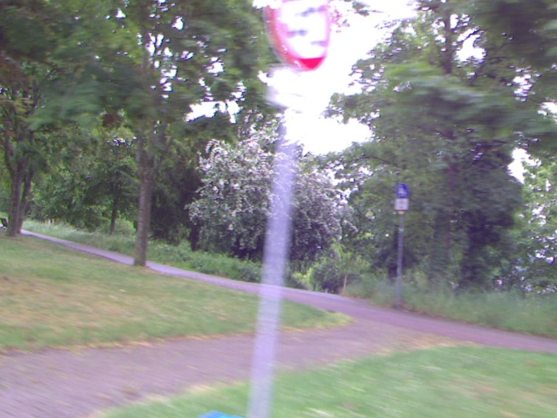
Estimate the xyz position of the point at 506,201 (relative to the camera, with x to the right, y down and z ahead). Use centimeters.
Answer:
(597, -20, 1651)

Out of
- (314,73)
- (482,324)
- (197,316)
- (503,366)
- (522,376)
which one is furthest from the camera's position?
(482,324)

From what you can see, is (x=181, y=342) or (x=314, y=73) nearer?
(x=314, y=73)

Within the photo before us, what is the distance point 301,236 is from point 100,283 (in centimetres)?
1693

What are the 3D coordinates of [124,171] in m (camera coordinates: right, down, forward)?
(-9.30, -2.18, 43.04)

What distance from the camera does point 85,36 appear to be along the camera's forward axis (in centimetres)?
909

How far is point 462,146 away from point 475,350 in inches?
271

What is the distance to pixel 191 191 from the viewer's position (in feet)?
109

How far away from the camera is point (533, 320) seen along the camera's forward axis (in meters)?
14.6

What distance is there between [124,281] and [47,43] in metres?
5.70

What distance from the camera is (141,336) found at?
342 inches

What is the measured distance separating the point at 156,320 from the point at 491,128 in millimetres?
5612

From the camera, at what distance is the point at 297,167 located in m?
29.9

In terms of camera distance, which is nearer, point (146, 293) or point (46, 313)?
point (46, 313)

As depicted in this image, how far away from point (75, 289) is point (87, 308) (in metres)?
1.95

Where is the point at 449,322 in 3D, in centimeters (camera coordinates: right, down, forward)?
(411, 264, 1524)

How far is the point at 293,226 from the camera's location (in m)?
30.0

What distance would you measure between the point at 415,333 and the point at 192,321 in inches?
185

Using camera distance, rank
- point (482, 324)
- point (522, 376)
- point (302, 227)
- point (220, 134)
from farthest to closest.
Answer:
point (302, 227) → point (220, 134) → point (482, 324) → point (522, 376)

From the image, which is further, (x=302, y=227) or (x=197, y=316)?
(x=302, y=227)

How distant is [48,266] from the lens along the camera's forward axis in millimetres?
15552

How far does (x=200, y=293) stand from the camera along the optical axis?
14199mm

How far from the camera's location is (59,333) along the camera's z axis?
8192mm
